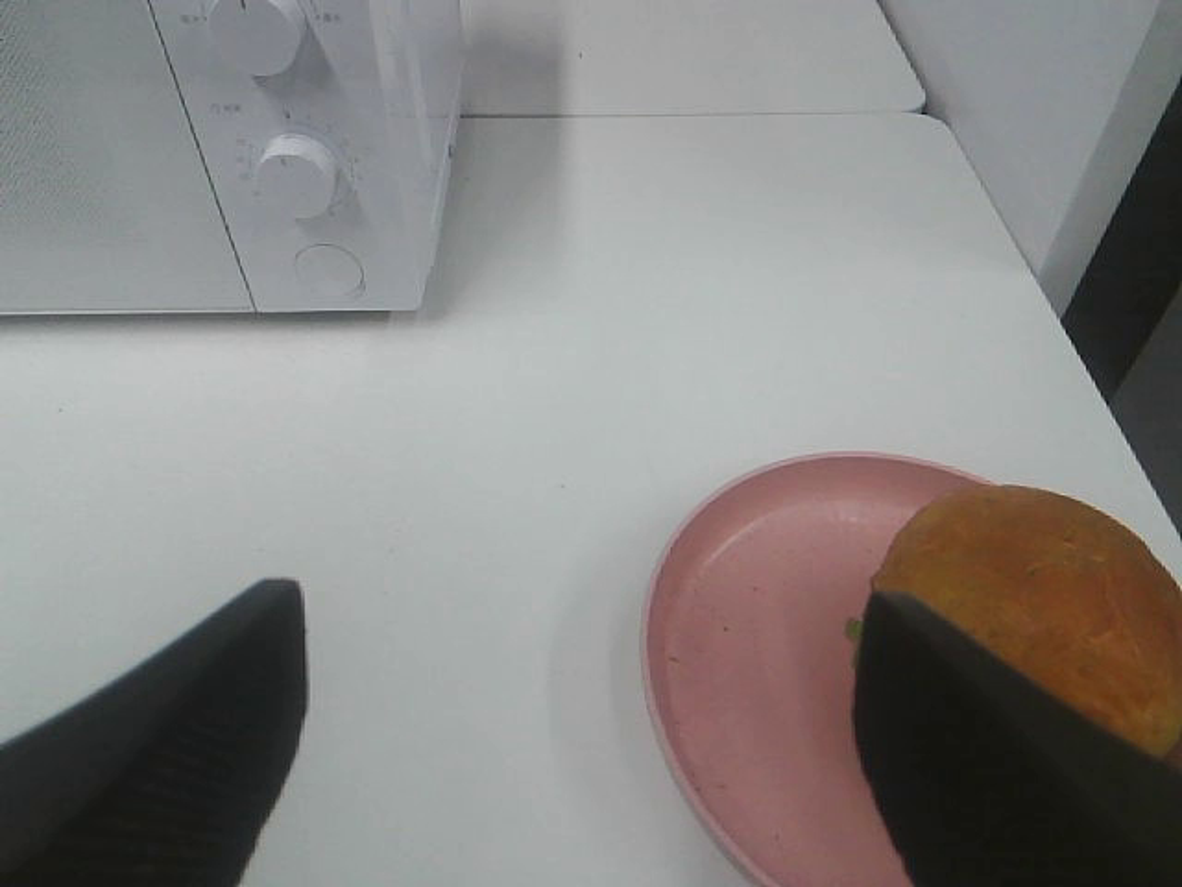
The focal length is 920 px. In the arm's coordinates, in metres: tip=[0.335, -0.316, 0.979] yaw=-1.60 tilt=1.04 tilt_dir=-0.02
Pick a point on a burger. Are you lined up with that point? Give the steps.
Burger: at (1044, 592)
Going straight down, the gripper lands: below the picture
Gap right in the picture ≈ 0.141 m
Gap up in the picture ≈ 0.082 m
Picture right, in the arm's axes = (cos(yaw), sin(yaw)) = (cos(-1.60), sin(-1.60)) = (-0.029, -1.000)
Picture up, in the arm's axes = (-sin(yaw), cos(yaw)) = (1.000, -0.029)
Move = gap right × picture right + gap up × picture up = 0.141 × (-0.029, -1.000) + 0.082 × (1.000, -0.029) = (0.078, -0.143) m
Goal = tip + move = (0.335, -0.316) + (0.078, -0.143) = (0.413, -0.459) m
Length of the move = √(0.078² + (-0.143)²) = 0.163 m
Lined up (within 0.02 m)? 0.163 ≥ 0.02, so no
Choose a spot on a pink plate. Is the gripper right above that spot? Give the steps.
Pink plate: at (758, 647)
Going straight down, the gripper lands: below the picture
Gap right in the picture ≈ 0.075 m
Gap up in the picture ≈ 0.113 m
Picture right, in the arm's axes = (cos(yaw), sin(yaw)) = (cos(-1.60), sin(-1.60)) = (-0.029, -1.000)
Picture up, in the arm's axes = (-sin(yaw), cos(yaw)) = (1.000, -0.029)
Move = gap right × picture right + gap up × picture up = 0.075 × (-0.029, -1.000) + 0.113 × (1.000, -0.029) = (0.111, -0.078) m
Goal = tip + move = (0.335, -0.316) + (0.111, -0.078) = (0.446, -0.394) m
Length of the move = √(0.111² + (-0.078)²) = 0.136 m
Lined up (within 0.02 m)? 0.136 ≥ 0.02, so no
